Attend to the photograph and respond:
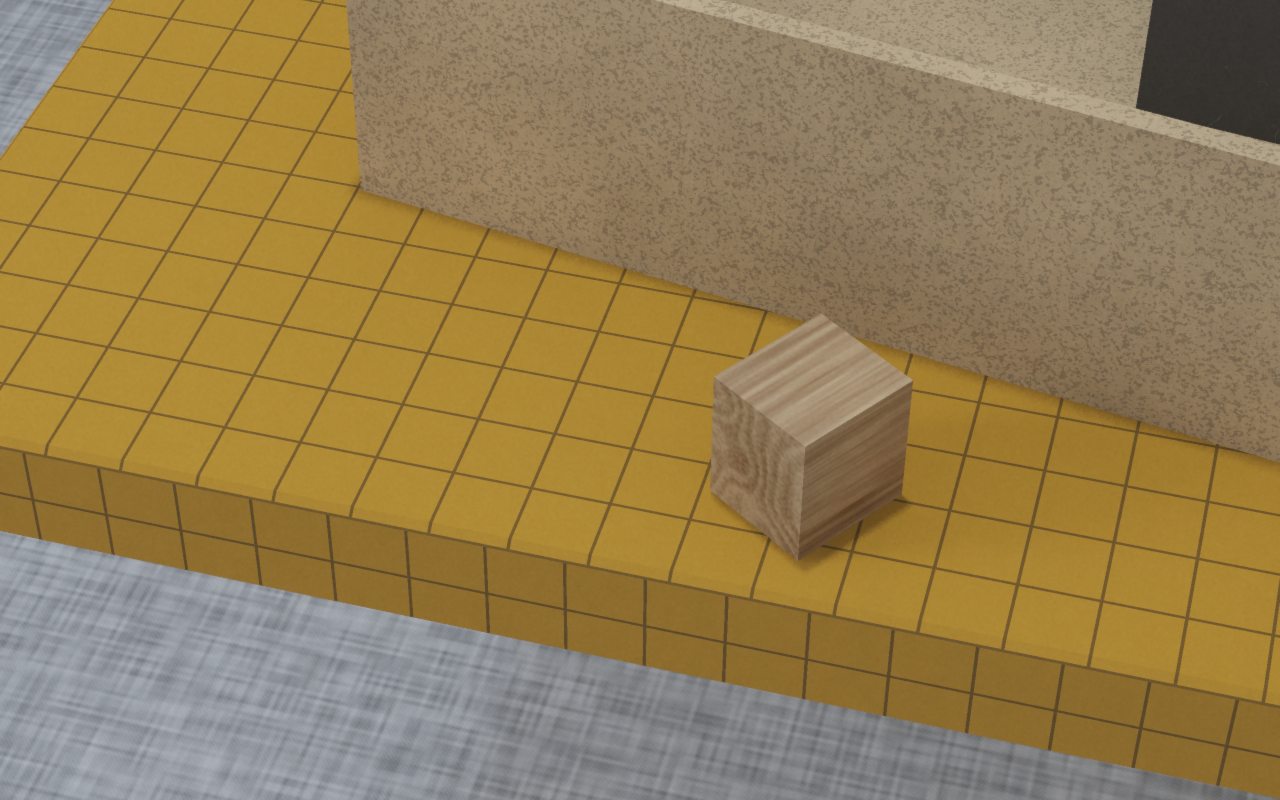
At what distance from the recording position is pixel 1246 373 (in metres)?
0.579

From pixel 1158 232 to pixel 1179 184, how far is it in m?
0.013

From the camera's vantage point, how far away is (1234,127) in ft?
2.189

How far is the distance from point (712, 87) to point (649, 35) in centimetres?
1.7

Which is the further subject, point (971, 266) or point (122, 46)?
point (122, 46)

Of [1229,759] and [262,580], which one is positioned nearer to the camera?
[1229,759]

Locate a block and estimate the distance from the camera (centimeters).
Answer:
[809, 435], 54.9 centimeters

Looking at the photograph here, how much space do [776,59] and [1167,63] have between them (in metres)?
0.129

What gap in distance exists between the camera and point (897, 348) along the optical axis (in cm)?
61.6

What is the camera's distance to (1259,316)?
56.8 cm

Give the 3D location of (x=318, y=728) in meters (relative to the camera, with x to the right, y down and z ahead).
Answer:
(-0.188, 0.192, 1.644)

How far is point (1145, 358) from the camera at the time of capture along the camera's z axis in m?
0.588

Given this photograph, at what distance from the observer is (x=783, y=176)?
59.8 cm

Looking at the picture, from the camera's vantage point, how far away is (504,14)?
0.602 metres

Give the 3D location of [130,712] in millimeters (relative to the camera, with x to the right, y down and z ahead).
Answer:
(-300, 184, 1652)

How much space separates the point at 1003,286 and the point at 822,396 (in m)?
0.058

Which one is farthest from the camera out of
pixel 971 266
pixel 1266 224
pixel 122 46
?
pixel 122 46

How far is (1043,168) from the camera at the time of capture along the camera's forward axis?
0.567m
